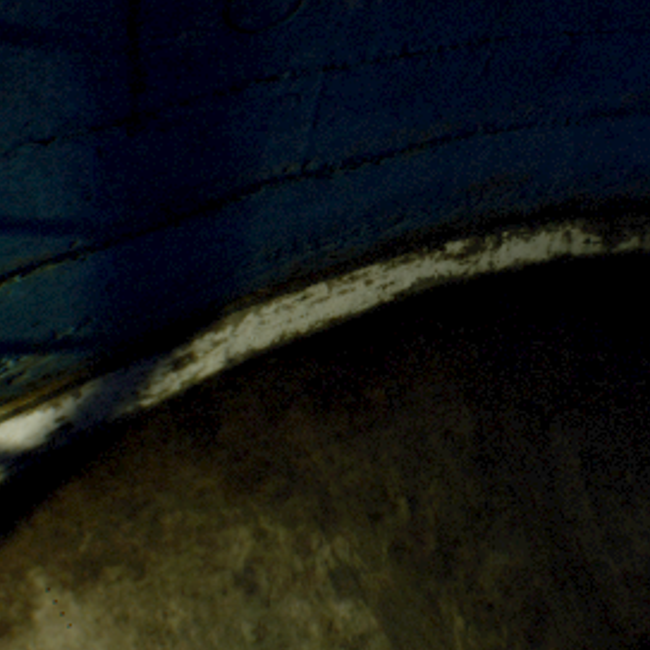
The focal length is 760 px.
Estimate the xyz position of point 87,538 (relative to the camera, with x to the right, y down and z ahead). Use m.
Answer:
(-0.49, 0.45, 1.86)

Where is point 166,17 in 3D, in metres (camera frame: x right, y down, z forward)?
(-0.22, -0.45, 1.12)

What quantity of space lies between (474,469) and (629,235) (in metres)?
1.01

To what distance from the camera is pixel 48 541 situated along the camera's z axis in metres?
1.85

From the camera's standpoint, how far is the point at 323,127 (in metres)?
1.55

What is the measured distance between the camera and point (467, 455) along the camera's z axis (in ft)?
6.80

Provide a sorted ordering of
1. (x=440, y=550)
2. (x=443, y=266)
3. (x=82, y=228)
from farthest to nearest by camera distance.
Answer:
(x=443, y=266) > (x=440, y=550) > (x=82, y=228)

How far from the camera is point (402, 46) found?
4.70ft

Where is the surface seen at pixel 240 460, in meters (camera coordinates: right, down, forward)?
(-0.18, 0.31, 1.99)

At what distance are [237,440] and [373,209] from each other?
0.66 meters

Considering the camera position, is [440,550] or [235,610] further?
[440,550]

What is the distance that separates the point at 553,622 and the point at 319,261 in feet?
3.51

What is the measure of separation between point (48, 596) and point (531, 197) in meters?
1.55

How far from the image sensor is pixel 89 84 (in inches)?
45.7

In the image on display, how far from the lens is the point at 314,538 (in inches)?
75.5

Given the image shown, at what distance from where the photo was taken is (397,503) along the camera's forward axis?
1985 mm

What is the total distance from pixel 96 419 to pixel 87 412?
31 mm

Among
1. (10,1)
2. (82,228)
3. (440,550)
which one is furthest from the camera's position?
(440,550)

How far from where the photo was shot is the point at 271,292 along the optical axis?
2.03 meters

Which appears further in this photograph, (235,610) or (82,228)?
(235,610)

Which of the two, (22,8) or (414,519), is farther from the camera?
(414,519)

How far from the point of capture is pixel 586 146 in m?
2.05

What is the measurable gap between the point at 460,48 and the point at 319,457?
1.07 m
